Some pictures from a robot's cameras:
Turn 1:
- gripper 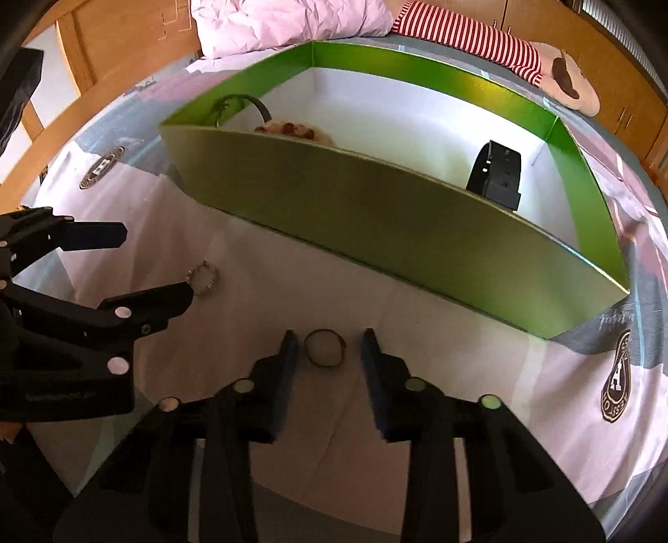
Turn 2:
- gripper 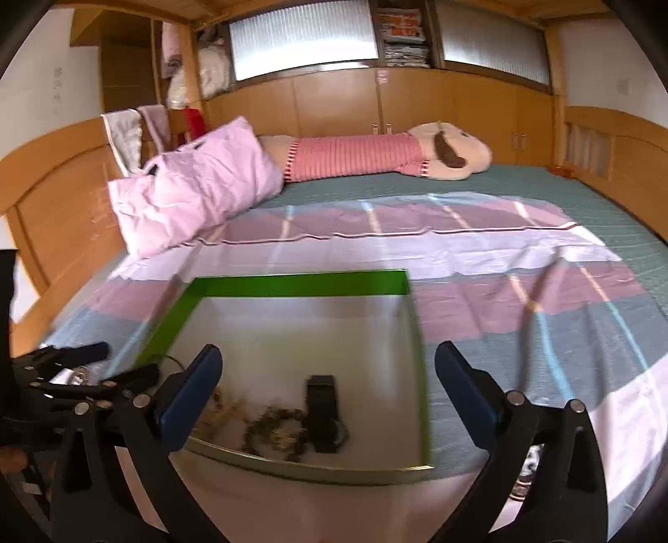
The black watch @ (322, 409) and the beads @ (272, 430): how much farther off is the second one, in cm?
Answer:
3.0 cm
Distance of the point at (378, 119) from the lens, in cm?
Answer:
100.4 cm
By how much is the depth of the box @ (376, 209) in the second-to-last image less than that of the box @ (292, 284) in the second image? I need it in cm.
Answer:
19.3 cm
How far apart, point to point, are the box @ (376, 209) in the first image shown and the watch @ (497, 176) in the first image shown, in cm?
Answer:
7.1 cm
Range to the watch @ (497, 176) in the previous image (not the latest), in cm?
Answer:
10.5 cm
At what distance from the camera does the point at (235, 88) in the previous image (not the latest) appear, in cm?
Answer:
15.1 cm
